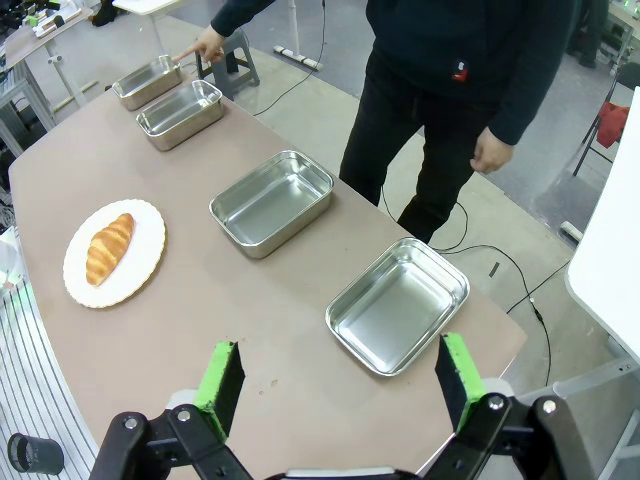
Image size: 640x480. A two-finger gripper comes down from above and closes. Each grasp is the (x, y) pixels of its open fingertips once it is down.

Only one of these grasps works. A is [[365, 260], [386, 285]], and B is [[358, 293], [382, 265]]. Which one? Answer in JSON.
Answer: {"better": "A", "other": "too_narrow"}

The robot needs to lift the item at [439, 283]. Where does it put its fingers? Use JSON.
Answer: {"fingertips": [[359, 264], [388, 286]]}

